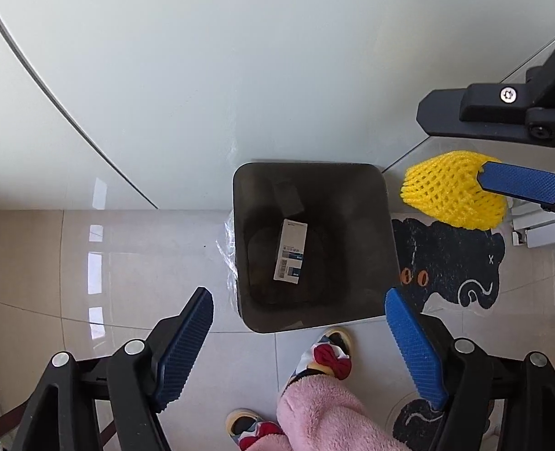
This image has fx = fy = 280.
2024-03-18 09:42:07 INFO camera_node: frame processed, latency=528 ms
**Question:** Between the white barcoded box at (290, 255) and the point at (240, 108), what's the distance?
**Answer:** 31.4 centimetres

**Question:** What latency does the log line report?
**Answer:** The log line reports a latency of 528 ms.

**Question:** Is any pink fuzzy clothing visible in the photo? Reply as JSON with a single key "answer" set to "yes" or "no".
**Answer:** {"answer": "yes"}

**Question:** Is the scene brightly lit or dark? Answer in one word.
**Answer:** Bright

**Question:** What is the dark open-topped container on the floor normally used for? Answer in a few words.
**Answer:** Holding trash

